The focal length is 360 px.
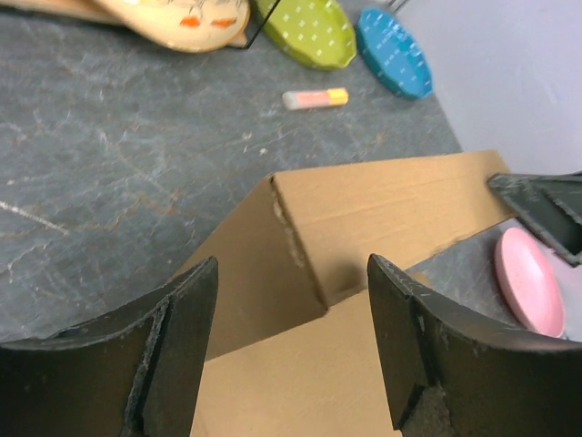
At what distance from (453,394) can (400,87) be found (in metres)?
0.617

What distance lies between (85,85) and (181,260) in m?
0.172

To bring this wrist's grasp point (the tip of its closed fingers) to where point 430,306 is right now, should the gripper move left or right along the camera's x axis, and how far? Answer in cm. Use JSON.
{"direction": "right", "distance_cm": 3.6}

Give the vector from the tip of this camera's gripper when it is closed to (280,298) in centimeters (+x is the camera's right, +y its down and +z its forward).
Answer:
(-0.5, 1.6, 1.0)

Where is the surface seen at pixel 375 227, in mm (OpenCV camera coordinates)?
(38, 4, 173)

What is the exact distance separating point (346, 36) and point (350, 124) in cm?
16.5

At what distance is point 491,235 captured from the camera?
656mm

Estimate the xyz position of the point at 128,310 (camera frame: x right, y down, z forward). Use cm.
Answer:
(-4.3, 2.3, 9.0)

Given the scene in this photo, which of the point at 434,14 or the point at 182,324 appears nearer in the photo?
the point at 182,324

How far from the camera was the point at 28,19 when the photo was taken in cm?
29.4

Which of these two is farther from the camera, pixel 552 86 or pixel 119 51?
pixel 552 86

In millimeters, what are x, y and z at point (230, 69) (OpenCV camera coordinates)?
(-76, -174, 412)

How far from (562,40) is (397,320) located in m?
0.736

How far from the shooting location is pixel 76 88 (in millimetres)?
297

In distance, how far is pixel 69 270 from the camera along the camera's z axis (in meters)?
0.246

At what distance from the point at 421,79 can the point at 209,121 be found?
1.636 feet

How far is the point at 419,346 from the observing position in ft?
0.288

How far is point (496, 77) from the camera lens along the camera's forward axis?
684 millimetres

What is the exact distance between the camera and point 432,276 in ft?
1.626

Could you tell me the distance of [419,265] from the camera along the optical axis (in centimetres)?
48.7

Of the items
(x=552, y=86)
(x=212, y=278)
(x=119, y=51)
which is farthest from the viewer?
(x=552, y=86)

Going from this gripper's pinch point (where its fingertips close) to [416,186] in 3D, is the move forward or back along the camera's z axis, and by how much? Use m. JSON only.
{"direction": "forward", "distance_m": 0.061}

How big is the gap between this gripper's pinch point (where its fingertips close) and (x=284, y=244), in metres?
0.009

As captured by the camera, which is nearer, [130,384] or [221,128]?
[130,384]

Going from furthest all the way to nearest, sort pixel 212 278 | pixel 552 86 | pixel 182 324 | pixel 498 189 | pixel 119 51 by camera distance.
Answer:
1. pixel 552 86
2. pixel 119 51
3. pixel 498 189
4. pixel 212 278
5. pixel 182 324

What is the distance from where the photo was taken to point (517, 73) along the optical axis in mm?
658

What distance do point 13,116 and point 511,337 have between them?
0.332 m
